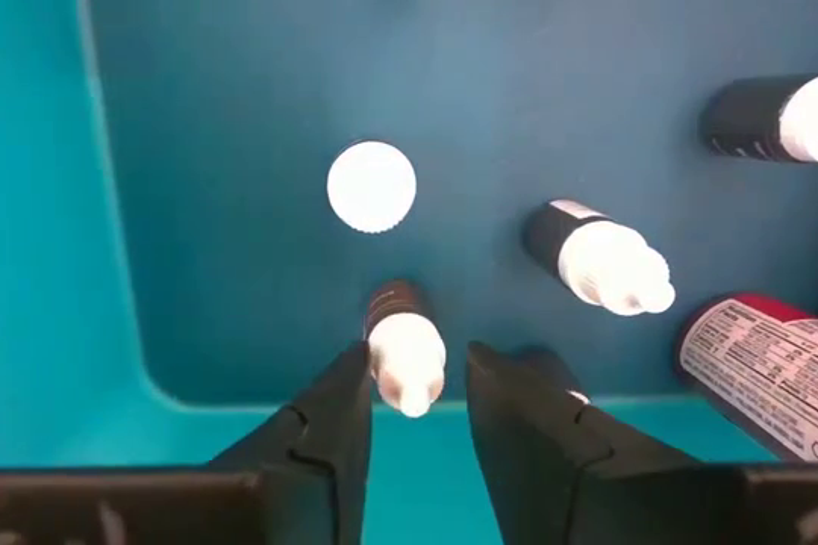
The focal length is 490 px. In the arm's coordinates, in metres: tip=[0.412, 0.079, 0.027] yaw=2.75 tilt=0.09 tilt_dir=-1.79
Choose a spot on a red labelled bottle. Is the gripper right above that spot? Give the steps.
Red labelled bottle: at (771, 364)
Spot straight below the gripper: (418, 358)
Gap right in the picture ≈ 0.085 m
Gap up in the picture ≈ -0.004 m
Picture right, in the arm's axes = (cos(yaw), sin(yaw)) = (cos(2.75), sin(2.75)) = (-0.924, 0.382)
Picture up, in the arm's axes = (-sin(yaw), cos(yaw)) = (-0.382, -0.924)
Move = gap right × picture right + gap up × picture up = 0.085 × (-0.924, 0.382) + (-0.004) × (-0.382, -0.924) = (-0.077, 0.036) m
New position = tip + move = (0.412, 0.079) + (-0.077, 0.036) = (0.335, 0.115) m
Length of the move = √((-0.077)² + 0.036²) = 0.085 m
Lined up (within 0.02 m)? 0.085 ≥ 0.02, so no
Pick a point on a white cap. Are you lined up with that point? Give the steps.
White cap: at (400, 347)
Spot straight below the gripper: (418, 358)
Gap right in the picture ≈ -0.005 m
Gap up in the picture ≈ 0.003 m
Picture right, in the arm's axes = (cos(yaw), sin(yaw)) = (cos(2.75), sin(2.75)) = (-0.924, 0.382)
Picture up, in the arm's axes = (-sin(yaw), cos(yaw)) = (-0.382, -0.924)
Move = gap right × picture right + gap up × picture up = -0.005 × (-0.924, 0.382) + 0.003 × (-0.382, -0.924) = (0.003, -0.005) m
New position = tip + move = (0.412, 0.079) + (0.003, -0.005) = (0.415, 0.074) m
Length of the move = √(0.003² + (-0.005)²) = 0.006 m
Lined up (within 0.02 m)? 0.006 < 0.02, so yes
